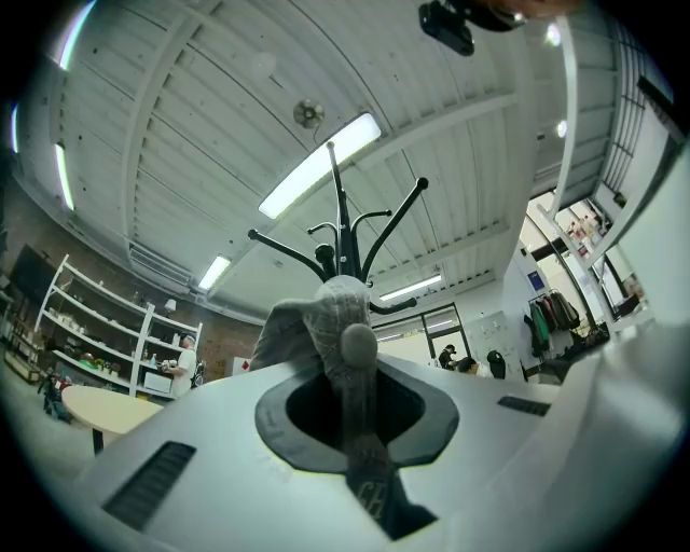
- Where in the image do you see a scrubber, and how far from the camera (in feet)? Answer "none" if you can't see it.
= none
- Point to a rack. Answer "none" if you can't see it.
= [342, 233]
